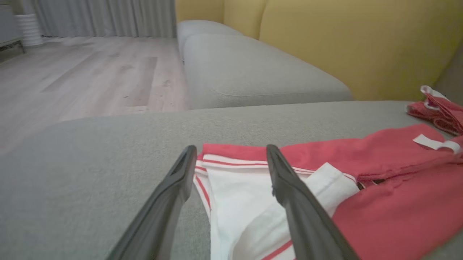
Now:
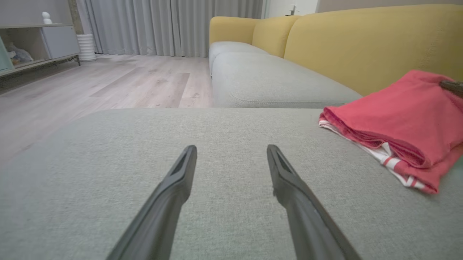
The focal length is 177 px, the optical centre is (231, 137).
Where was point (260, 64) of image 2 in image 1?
[237, 48]
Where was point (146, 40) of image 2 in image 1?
[102, 19]
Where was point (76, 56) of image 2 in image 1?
[19, 42]
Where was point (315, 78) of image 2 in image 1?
[296, 64]
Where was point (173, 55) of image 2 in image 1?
[136, 35]
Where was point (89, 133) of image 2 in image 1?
[43, 168]
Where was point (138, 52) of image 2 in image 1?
[94, 34]
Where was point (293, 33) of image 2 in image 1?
[268, 13]
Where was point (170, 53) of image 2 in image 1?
[132, 34]
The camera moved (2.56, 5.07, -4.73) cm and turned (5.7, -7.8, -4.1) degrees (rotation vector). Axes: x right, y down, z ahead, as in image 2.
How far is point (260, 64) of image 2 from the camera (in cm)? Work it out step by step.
Match in image 1: (237, 48)
Lens distortion: small
Corrected for the turn = (237, 48) rotated by (-5.7, 7.8, 4.1) degrees = (266, 69)
Parallax in x = 266 - 260 = 6 px, too small to triangulate
Depth ≈ 93.4 cm
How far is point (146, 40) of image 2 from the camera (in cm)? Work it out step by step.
Match in image 1: (102, 19)
Lens distortion: too large to triangulate
Depth ≈ 308.2 cm
